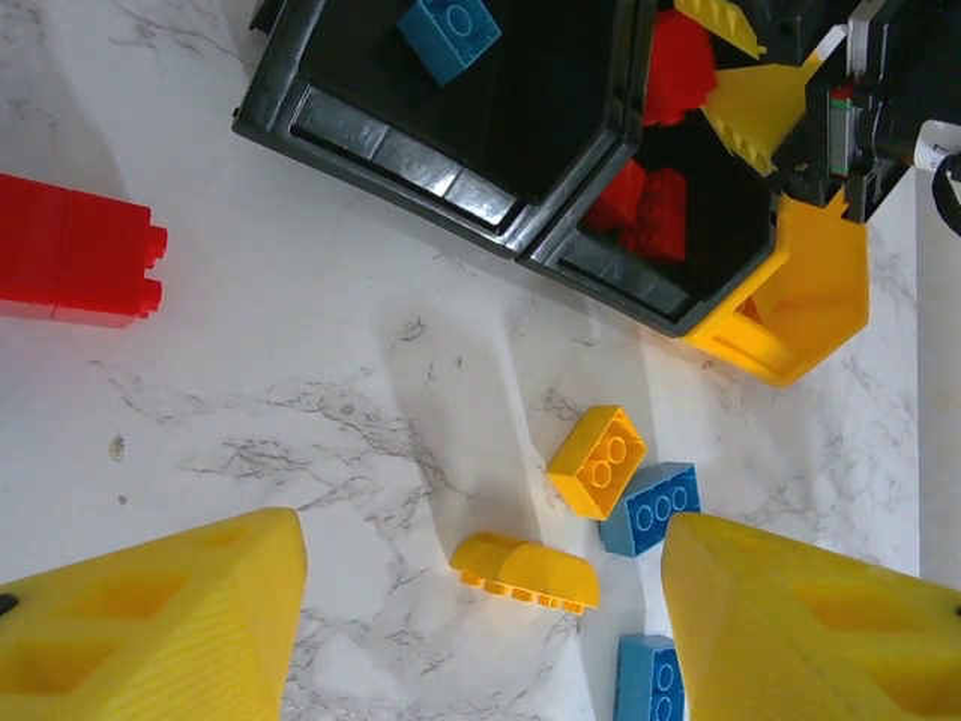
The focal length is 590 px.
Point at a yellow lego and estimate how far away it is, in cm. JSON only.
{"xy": [592, 469], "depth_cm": 28.2}
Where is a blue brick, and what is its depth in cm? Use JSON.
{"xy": [649, 694], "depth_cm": 29.2}
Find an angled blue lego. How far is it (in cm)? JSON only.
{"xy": [662, 488], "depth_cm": 32.0}
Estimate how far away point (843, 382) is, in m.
0.521
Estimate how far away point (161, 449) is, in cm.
18.9
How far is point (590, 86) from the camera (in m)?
0.231
